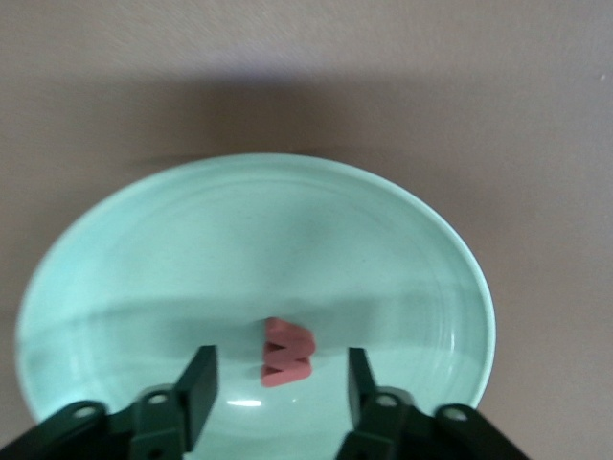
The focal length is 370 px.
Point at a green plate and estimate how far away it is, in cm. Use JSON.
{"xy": [212, 246], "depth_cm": 15.6}
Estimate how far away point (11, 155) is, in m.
0.14
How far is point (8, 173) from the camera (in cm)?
14.4
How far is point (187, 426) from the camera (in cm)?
11.9
